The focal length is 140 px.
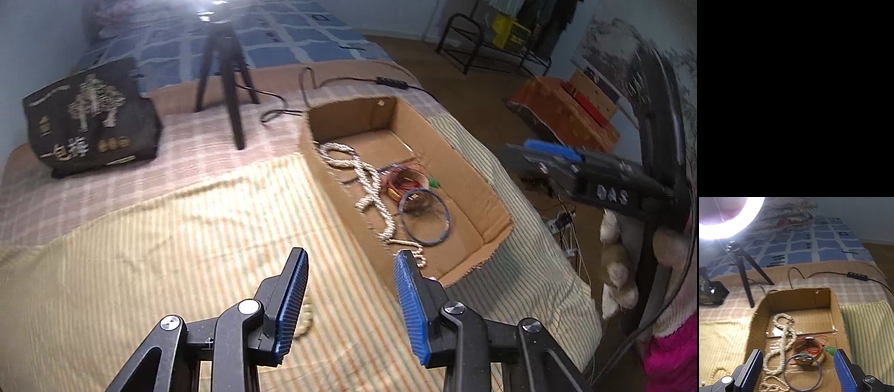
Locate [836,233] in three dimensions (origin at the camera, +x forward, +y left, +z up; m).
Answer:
(0.875, -0.264, 0.421)

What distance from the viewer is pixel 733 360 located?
282 millimetres

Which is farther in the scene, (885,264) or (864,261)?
(885,264)

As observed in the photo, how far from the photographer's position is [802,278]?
0.477 metres

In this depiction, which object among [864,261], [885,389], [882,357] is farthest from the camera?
[864,261]

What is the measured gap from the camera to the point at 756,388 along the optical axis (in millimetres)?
211

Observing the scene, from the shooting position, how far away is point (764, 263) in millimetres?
655

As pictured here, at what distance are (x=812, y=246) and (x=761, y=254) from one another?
0.273 m

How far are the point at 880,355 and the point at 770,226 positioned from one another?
3.558 ft

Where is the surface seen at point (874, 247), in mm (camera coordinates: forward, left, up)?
(1372, -855, 561)

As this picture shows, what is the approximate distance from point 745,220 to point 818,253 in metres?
0.405

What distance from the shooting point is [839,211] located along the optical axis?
4.247 ft

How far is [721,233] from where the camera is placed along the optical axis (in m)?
0.318

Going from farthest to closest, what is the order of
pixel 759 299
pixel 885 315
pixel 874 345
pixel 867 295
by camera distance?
pixel 759 299 > pixel 867 295 > pixel 885 315 > pixel 874 345

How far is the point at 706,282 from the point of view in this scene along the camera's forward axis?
0.401m

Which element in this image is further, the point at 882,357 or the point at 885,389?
the point at 882,357

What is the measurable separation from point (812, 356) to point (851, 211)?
1551 mm

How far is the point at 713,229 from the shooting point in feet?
1.004

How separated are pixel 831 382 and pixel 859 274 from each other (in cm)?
35.0

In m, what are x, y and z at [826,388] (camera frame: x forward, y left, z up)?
(0.205, -0.053, -0.162)

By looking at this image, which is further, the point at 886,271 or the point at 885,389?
the point at 886,271

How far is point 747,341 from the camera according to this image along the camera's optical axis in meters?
0.242

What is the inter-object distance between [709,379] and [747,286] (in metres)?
0.278
